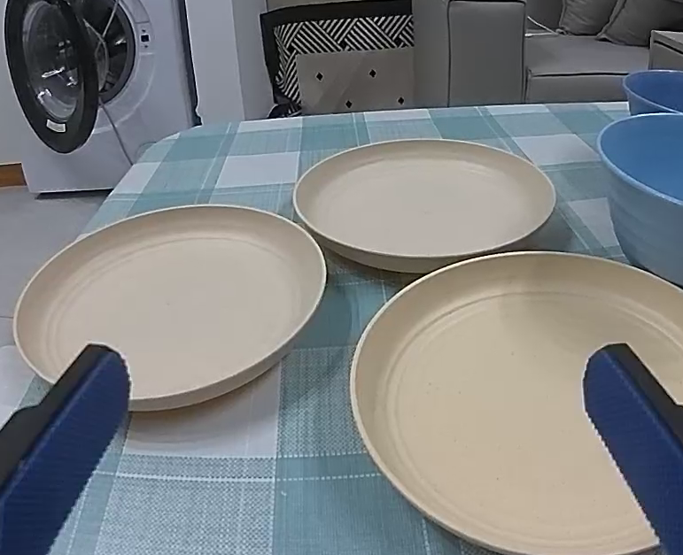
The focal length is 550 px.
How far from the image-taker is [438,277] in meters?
0.302

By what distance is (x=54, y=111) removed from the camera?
1298mm

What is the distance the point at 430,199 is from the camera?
0.431 m

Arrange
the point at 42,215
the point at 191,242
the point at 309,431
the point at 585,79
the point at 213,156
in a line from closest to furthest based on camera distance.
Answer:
the point at 309,431, the point at 191,242, the point at 213,156, the point at 585,79, the point at 42,215

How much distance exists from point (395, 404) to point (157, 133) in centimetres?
137.2

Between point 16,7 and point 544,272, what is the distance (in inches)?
57.89

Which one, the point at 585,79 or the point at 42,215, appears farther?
the point at 42,215

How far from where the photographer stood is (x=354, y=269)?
0.365 m

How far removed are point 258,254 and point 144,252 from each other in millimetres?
87

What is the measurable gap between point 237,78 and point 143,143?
13.14 inches

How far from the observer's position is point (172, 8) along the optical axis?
124.2 cm

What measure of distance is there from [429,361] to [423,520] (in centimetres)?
8.9

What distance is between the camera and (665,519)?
2.98 inches

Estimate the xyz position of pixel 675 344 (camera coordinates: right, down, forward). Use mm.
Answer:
(179, 43, 255)

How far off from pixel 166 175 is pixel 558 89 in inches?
37.41

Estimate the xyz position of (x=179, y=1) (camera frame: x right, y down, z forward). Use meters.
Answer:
(-0.439, -0.715, 1.258)

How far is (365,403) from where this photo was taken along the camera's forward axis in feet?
0.777

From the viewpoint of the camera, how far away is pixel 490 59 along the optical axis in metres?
1.091

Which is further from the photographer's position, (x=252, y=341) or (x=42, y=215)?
(x=42, y=215)

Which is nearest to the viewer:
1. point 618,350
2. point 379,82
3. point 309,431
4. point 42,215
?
point 618,350

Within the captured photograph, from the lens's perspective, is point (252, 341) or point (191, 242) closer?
point (252, 341)

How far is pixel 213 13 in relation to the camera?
4.174 feet

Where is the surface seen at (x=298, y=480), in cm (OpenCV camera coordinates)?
(-1.9, 9.1, 23.1)
